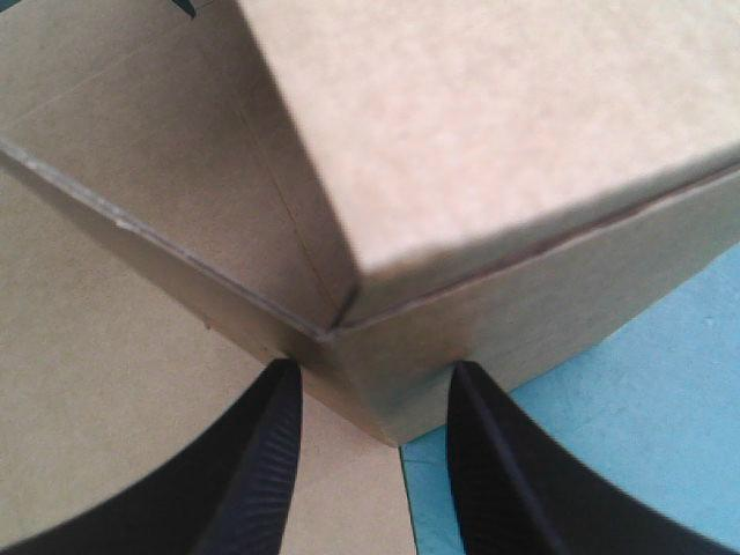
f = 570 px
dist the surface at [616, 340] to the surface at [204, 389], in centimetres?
The direct distance between the surface at [616, 340] and the surface at [204, 389] works out to 19.1 centimetres.
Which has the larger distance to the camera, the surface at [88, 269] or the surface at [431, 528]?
Of the surface at [88, 269] and the surface at [431, 528], the one sitting further away is the surface at [88, 269].
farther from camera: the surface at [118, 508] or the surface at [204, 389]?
Checking the surface at [118, 508] against the surface at [204, 389], the farther from the camera turns out to be the surface at [204, 389].
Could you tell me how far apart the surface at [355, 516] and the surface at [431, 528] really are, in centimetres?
The direct distance between the surface at [355, 516] and the surface at [431, 528] works out to 3.3 centimetres.
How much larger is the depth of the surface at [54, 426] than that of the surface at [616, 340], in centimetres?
The additional distance from the camera to the surface at [54, 426], beyond the surface at [616, 340], is 4.3 centimetres.
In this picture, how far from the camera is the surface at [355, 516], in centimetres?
From the lens, the surface at [355, 516] is about 24.5 centimetres away.
